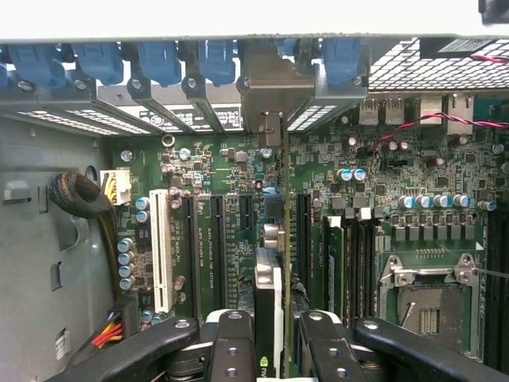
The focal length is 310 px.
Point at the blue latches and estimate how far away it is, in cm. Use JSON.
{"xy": [159, 60], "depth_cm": 10.0}
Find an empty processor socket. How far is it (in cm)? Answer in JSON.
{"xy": [425, 306], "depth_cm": 23.3}
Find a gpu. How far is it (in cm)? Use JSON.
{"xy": [269, 310], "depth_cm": 12.8}
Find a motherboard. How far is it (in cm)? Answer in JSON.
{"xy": [215, 167], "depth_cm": 22.6}
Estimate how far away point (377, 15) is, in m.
0.074
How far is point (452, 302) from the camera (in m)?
0.234
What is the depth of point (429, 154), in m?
0.226
